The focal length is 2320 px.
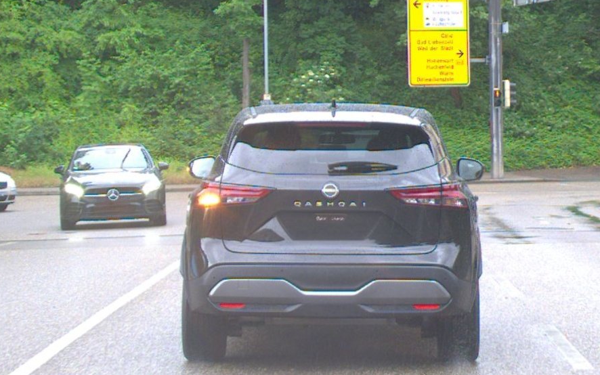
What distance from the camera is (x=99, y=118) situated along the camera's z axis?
77985mm

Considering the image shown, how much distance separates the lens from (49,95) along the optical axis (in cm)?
7818

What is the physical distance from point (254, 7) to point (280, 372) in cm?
6434

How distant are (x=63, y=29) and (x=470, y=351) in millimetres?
66999

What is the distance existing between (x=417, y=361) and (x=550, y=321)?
328 centimetres

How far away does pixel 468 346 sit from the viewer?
13281 mm

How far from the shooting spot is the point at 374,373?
529 inches

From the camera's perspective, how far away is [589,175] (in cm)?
7389

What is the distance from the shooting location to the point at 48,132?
250 feet

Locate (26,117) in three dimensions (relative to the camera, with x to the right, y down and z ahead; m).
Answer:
(-9.06, -2.30, 77.28)

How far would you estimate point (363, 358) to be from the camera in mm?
13878

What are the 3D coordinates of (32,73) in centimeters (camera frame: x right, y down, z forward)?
(-893, -379, 7812)

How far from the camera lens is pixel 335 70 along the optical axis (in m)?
78.7

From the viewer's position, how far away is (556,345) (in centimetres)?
1516

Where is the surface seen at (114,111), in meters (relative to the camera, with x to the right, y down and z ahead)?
(-6.23, -2.53, 78.00)
